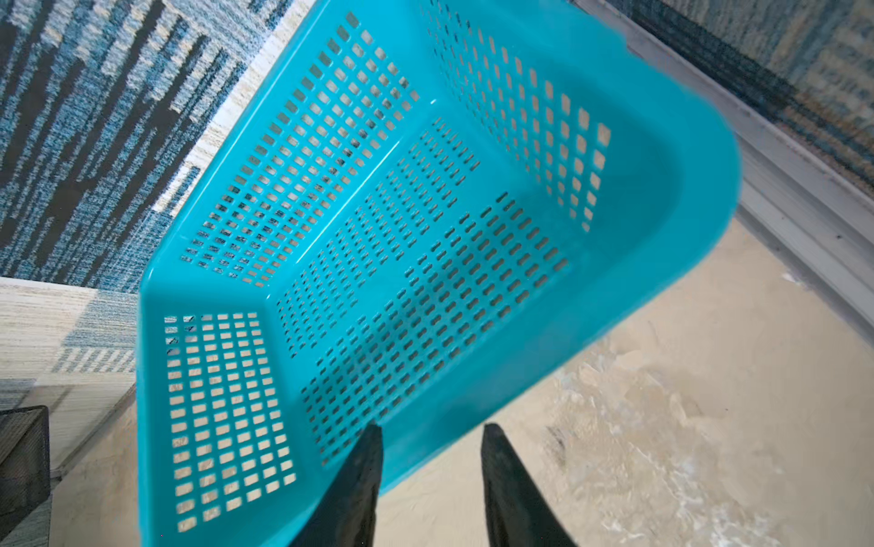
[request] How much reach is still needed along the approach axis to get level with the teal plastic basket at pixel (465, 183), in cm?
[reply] Roughly 18.4 cm ahead of the tips.
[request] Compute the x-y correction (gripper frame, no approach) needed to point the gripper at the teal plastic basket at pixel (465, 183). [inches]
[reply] It's 1.0 in to the right and 1.5 in up in the gripper's frame.
